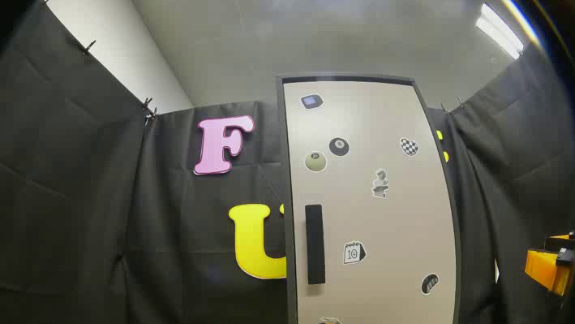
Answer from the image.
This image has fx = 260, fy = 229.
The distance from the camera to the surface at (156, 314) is 723 millimeters.
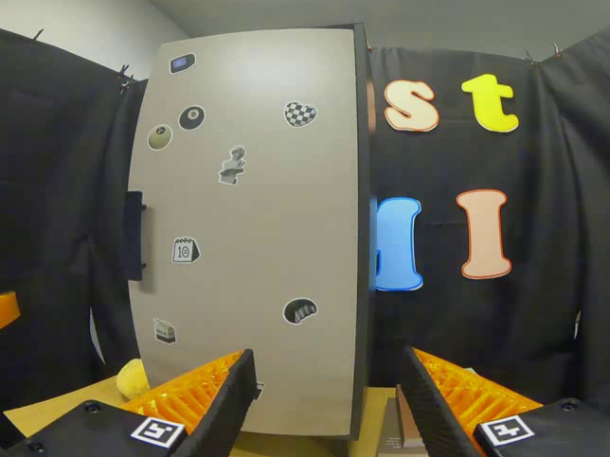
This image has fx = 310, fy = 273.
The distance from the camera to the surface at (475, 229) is 792 millimeters.
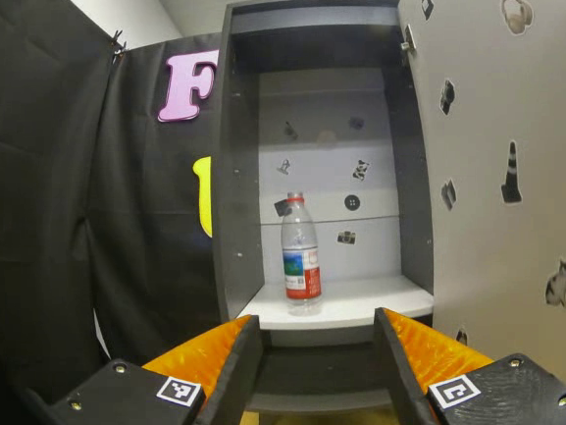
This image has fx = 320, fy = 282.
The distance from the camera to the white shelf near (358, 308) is 564 millimeters.
